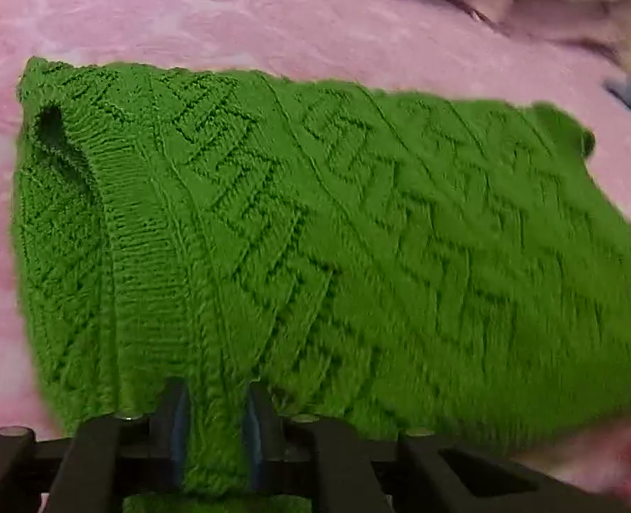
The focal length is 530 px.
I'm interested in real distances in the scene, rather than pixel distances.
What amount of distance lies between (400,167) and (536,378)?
0.438ft

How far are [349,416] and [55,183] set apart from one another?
15.6 cm

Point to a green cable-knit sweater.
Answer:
(368, 240)

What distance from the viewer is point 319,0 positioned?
71.8 centimetres

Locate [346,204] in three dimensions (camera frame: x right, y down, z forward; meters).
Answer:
(0.015, -0.023, 0.241)

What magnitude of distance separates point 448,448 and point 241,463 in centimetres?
7.0

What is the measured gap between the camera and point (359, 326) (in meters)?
0.187

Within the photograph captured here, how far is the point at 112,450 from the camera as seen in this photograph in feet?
0.267

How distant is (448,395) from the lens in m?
0.174

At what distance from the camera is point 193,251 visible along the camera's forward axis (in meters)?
0.192

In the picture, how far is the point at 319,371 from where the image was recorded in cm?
16.9

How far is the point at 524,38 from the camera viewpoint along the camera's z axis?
916 mm

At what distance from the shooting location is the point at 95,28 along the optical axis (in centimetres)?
46.5

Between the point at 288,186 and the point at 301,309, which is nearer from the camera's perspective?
the point at 301,309

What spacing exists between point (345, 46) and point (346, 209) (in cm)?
40.2

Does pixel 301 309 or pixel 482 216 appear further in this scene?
pixel 482 216

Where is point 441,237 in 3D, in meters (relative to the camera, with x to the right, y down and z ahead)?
(0.058, -0.009, 0.240)

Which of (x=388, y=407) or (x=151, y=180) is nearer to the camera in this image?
(x=388, y=407)
